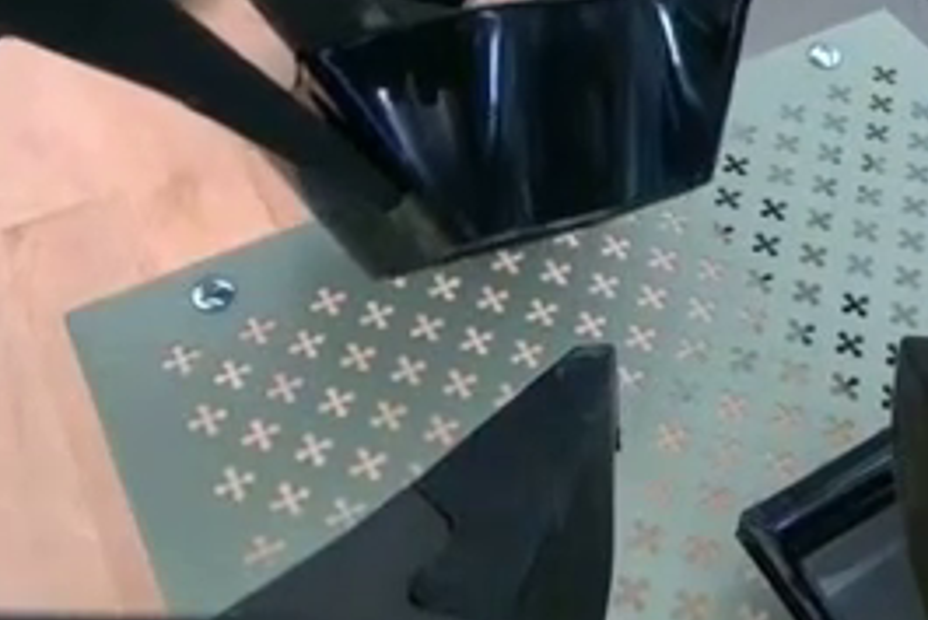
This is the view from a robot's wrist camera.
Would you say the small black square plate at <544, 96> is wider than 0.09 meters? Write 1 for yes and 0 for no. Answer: 0
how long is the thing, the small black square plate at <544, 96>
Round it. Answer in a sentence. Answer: The overall length of the small black square plate at <544, 96> works out to 7 centimeters.
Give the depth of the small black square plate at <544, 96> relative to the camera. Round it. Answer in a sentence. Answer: The small black square plate at <544, 96> is at a depth of 19 centimeters.
